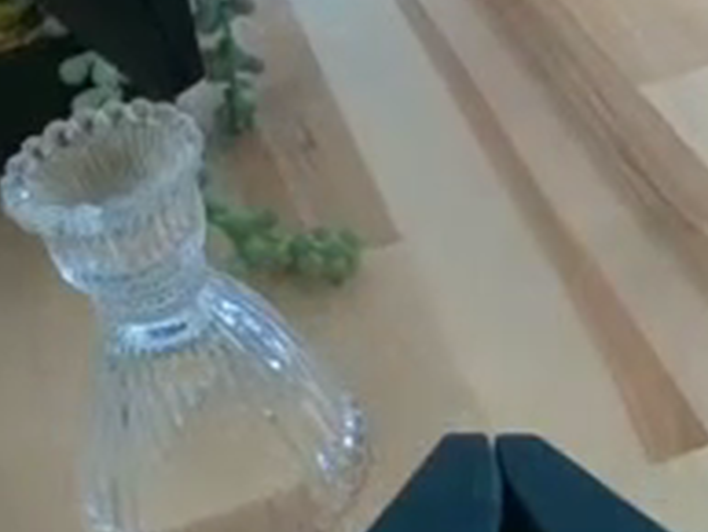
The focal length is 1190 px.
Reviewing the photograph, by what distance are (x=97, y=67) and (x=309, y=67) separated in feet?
0.325

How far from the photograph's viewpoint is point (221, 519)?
0.278 metres

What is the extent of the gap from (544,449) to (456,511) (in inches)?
0.71

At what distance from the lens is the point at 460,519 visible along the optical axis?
0.280 feet

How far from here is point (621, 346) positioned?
0.293 metres

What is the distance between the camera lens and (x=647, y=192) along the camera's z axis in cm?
33.6

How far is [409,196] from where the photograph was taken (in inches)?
14.05

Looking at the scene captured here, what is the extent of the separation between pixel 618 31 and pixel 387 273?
0.447ft

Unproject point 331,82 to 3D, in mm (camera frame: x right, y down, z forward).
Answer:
(-7, -63, 416)

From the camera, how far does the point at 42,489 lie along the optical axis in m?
0.296

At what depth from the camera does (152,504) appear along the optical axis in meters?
0.283

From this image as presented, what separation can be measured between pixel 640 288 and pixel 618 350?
0.024 meters

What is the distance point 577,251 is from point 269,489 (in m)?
0.108

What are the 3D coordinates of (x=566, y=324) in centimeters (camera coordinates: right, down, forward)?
(5.4, 1.5, 30.3)

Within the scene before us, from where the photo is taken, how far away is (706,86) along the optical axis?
14.57 inches

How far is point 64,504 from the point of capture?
0.290 meters

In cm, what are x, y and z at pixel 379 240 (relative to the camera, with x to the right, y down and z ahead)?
(0.8, -0.7, 34.4)

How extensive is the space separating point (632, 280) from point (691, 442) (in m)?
0.057
